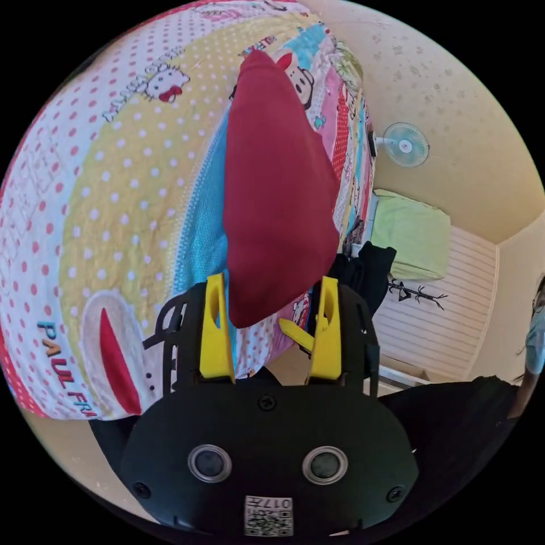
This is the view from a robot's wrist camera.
Is the camera closer to the spot at pixel (167, 286) than to the spot at pixel (203, 249)?
Answer:
yes
Less than 99 cm between the lens and the spot at pixel (401, 254)?
Answer:
no
Could you estimate how far the spot at pixel (216, 166) is from the camera, in centimetres? Round it.
Answer:
Looks like 18 cm.
For the spot at pixel (215, 192) and the spot at pixel (311, 305), whose distance to the camera is larger?
Answer:
The farther one is the spot at pixel (311, 305).
Distance of the spot at pixel (163, 268) from the lens, in centimetres? Round it.
Answer:
16 cm.
